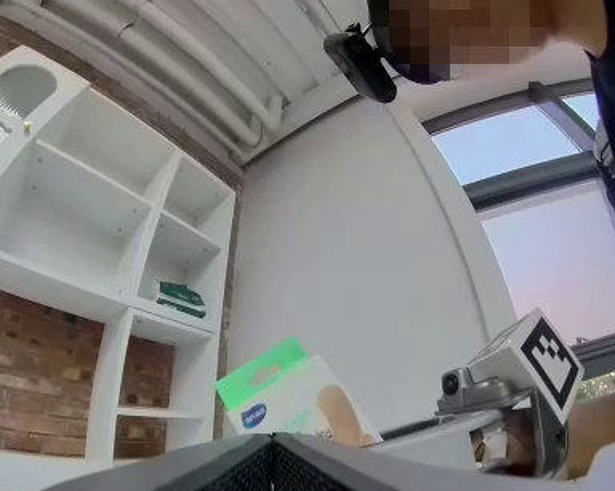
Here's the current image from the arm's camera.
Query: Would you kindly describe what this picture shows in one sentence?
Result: A tilted, low-angle view of a room shows white shelves against a brick wall, a green and white package, a device with a black and white square marker, large windows, and part of a person with a blurred face at the top.
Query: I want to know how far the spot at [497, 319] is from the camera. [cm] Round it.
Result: 61 centimeters
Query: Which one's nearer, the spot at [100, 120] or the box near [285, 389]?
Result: the box near [285, 389]
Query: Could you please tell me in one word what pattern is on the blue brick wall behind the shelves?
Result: Red-brown
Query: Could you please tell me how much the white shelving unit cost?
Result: I can't tell from the photo.
